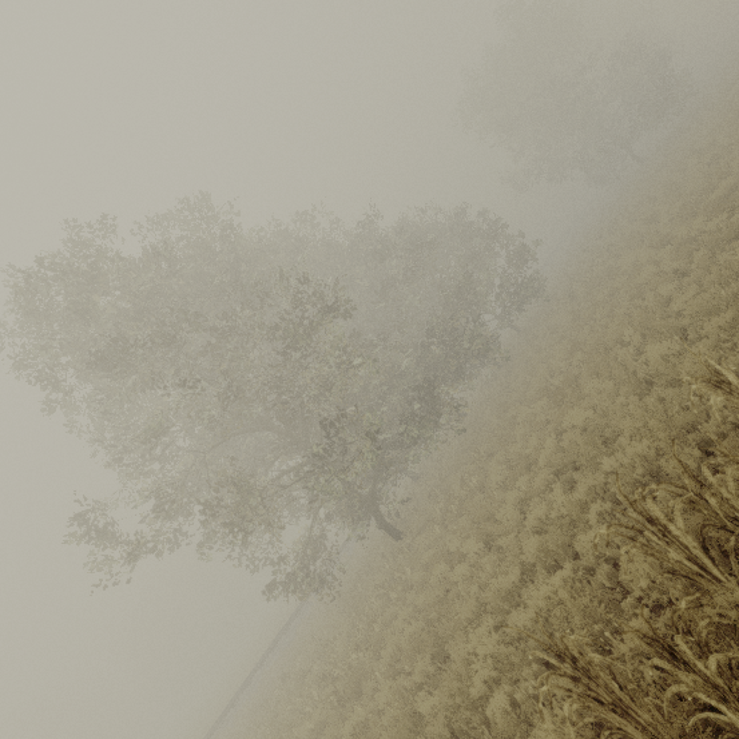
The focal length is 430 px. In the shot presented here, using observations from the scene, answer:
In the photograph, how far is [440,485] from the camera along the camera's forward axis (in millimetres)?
19106

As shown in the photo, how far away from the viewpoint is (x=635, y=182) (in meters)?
33.7

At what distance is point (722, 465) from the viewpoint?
5665 millimetres

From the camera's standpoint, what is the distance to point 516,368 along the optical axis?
2246 centimetres

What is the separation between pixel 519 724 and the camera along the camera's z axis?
5634 mm

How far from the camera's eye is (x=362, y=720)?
940 centimetres

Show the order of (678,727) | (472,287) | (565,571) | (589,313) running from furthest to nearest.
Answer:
(472,287)
(589,313)
(565,571)
(678,727)

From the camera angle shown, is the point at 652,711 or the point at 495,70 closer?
the point at 652,711

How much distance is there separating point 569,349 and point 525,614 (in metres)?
11.4

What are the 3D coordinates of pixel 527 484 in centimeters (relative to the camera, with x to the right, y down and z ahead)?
(403, 291, 1098)

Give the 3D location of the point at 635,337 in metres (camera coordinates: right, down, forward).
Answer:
(6.75, -0.83, 10.81)

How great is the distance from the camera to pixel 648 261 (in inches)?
600

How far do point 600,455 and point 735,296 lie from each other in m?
4.17

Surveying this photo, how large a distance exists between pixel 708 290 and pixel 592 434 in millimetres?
3893

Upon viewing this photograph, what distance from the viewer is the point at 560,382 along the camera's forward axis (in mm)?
13783

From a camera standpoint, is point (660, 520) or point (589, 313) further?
point (589, 313)

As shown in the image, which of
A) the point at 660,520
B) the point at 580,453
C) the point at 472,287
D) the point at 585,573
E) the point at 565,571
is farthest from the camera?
the point at 472,287

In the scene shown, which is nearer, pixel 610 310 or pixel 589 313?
pixel 610 310

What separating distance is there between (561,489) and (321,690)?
10657 millimetres

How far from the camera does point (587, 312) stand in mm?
17232

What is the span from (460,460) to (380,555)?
6167 mm
